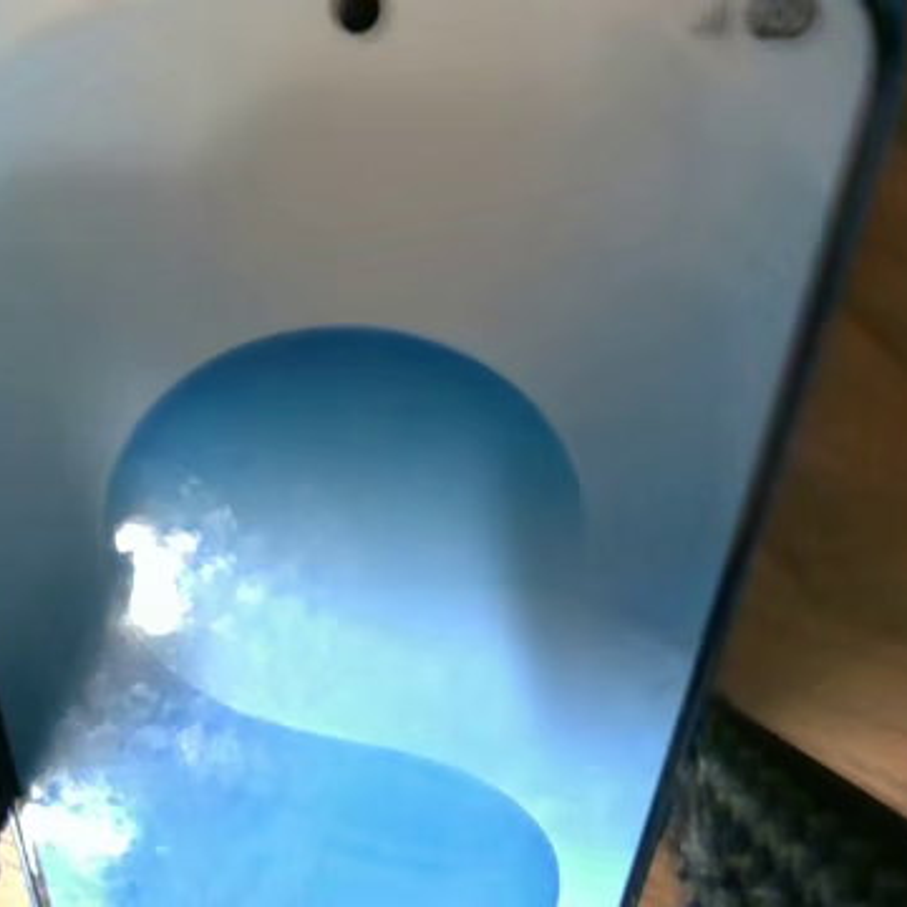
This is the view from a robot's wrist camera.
range to the phone located at 351,273: 69 mm
